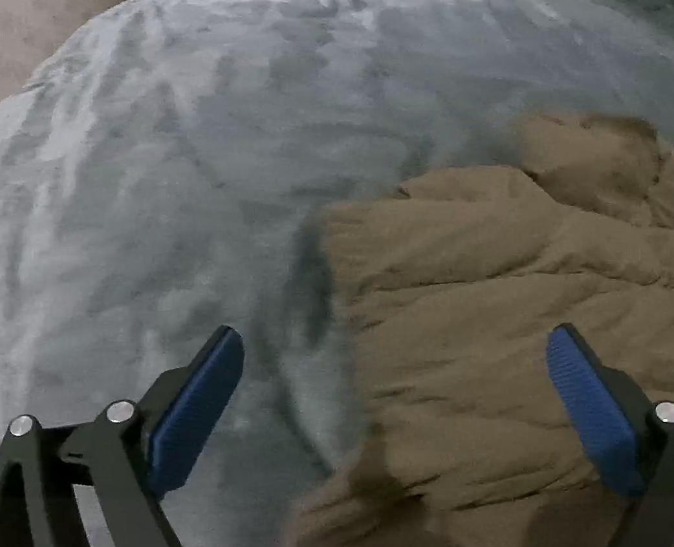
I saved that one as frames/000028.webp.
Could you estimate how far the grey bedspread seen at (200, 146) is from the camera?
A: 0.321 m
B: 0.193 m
A
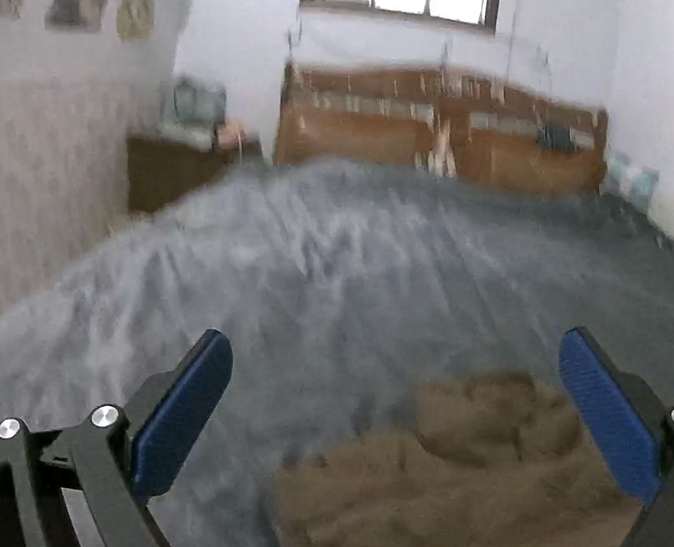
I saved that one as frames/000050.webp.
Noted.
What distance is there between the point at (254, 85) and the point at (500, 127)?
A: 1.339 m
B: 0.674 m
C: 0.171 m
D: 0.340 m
A
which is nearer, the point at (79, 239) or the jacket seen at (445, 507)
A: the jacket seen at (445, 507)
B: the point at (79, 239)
A
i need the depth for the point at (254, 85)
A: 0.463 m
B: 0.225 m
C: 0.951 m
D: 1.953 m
D
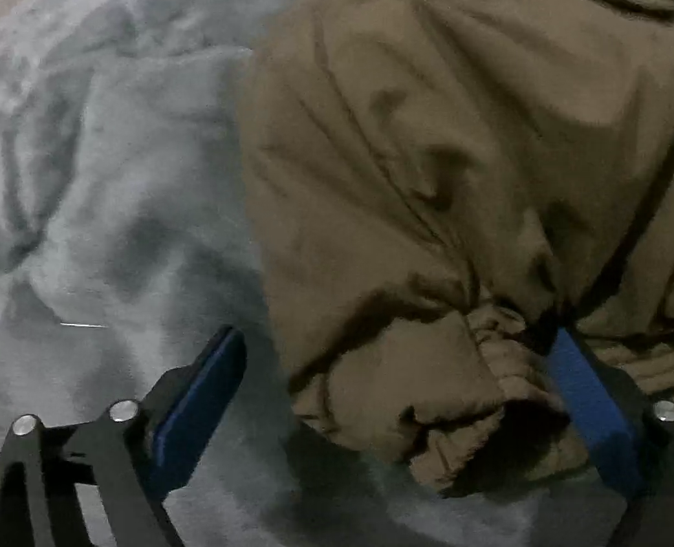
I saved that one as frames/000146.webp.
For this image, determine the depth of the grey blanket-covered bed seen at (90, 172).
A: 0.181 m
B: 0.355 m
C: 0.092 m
A
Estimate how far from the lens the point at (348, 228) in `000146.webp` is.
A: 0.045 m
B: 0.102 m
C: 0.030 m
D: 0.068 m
B
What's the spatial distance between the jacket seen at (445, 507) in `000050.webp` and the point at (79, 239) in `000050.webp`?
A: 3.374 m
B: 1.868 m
B
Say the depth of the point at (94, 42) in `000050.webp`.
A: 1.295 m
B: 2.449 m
A
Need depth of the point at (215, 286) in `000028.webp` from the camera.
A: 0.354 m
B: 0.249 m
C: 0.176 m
B
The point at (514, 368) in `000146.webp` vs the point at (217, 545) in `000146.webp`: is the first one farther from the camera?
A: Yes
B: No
B
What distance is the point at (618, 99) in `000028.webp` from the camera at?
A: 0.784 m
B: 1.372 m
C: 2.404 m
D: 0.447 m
D
